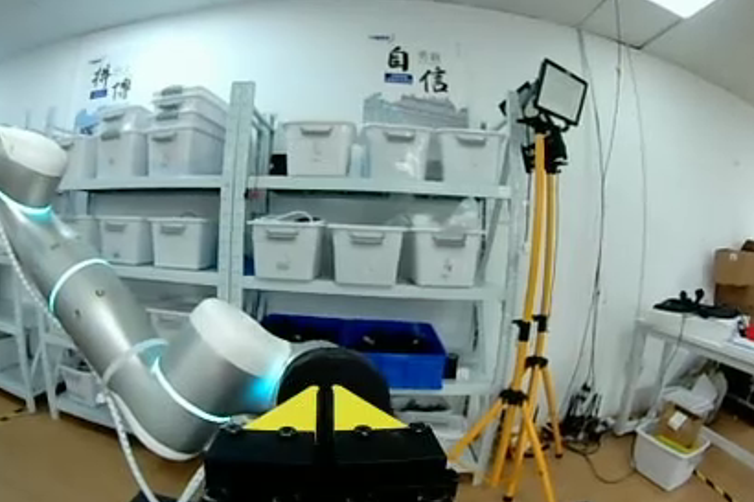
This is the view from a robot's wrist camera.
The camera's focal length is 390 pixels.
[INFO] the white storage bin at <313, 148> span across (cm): 26
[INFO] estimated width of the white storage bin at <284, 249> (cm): 26
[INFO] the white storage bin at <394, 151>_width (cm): 25
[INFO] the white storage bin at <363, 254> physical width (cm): 25
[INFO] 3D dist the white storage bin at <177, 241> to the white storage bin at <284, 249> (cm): 52
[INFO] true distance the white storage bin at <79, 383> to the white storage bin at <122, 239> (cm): 88
